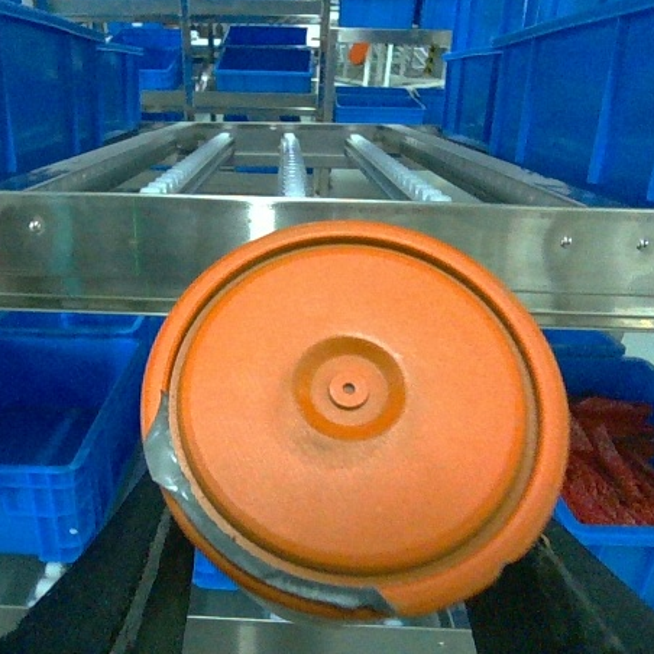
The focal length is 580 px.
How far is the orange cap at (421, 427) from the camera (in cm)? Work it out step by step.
Actual size ≈ 5.0 cm
Edge pixels: (160, 334), (562, 478)
Size in pixels = √((562 - 160)² + (478 - 334)²) = 427 px
Depth = focal length × actual size / size in pixels = 580 × 5.0 / 427 = 6.8 cm
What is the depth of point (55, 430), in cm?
112.6
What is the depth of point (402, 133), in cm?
114.1
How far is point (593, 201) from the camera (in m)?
0.461
